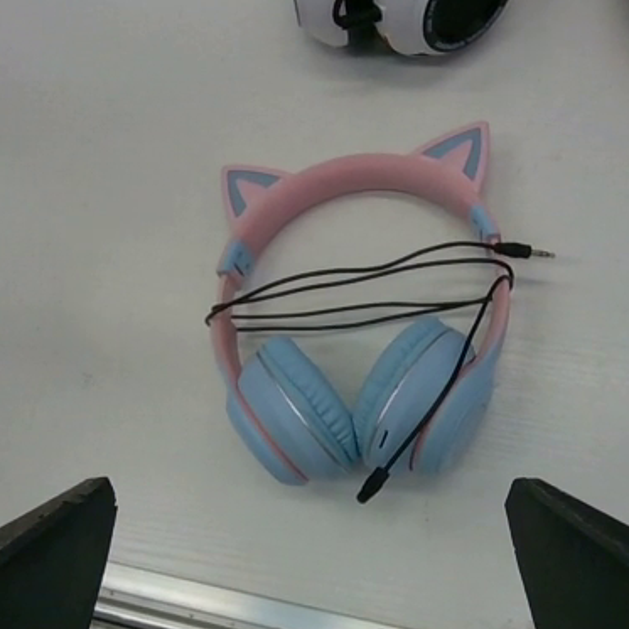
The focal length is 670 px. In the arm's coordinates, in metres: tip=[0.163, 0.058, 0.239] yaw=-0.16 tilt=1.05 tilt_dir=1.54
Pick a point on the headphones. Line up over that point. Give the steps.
Headphones: at (427, 14)
Spot straight below the gripper: (407, 503)
Error right in the picture ≈ 0.027 m
Error up in the picture ≈ 0.274 m
Picture right, in the arm's axes = (cos(yaw), sin(yaw)) = (cos(-0.16), sin(-0.16)) = (0.987, -0.159)
Picture up, in the arm's axes = (-sin(yaw), cos(yaw)) = (0.159, 0.987)
Move = error right × picture right + error up × picture up = 0.027 × (0.987, -0.159) + 0.274 × (0.159, 0.987) = (0.070, 0.266) m
Goal = tip + move = (0.163, 0.058) + (0.070, 0.266) = (0.233, 0.324) m
Length of the move = √(0.070² + 0.266²) = 0.275 m
Already lined up (within 0.02 m)? 0.275 ≥ 0.02, so no
